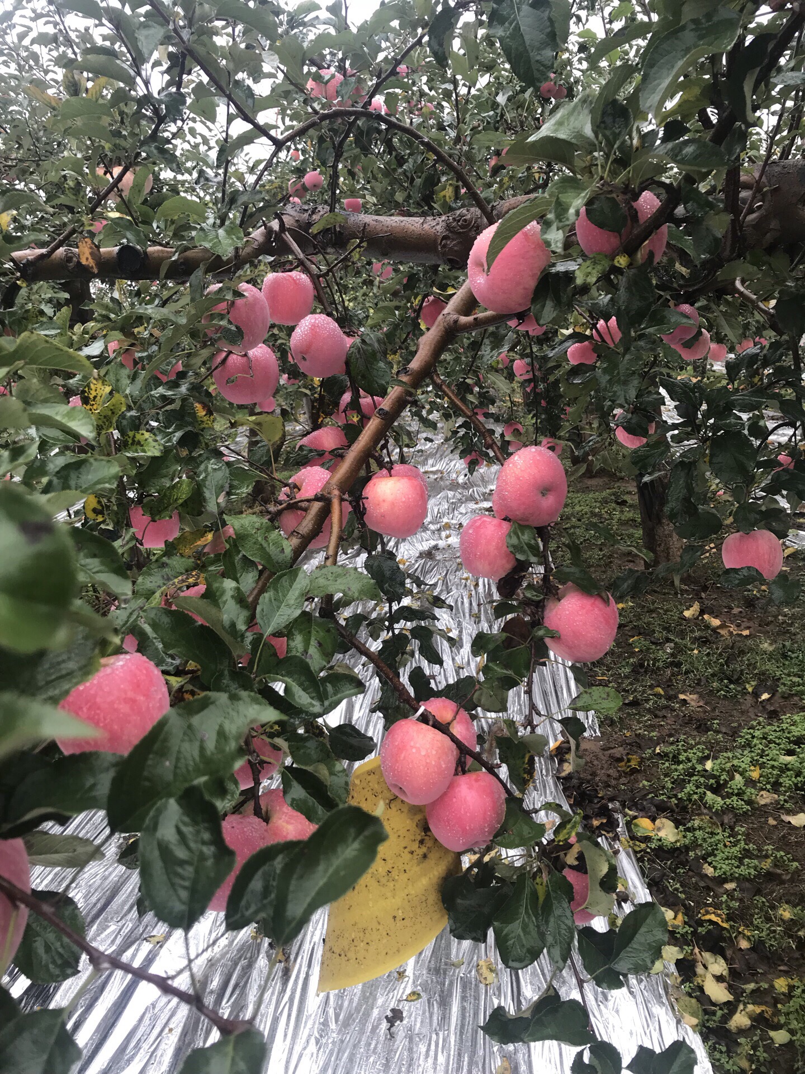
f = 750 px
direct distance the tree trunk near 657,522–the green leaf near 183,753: 224.8 centimetres
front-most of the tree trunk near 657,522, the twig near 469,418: the twig
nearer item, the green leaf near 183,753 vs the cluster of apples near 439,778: the green leaf
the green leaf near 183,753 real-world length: 9.3 centimetres
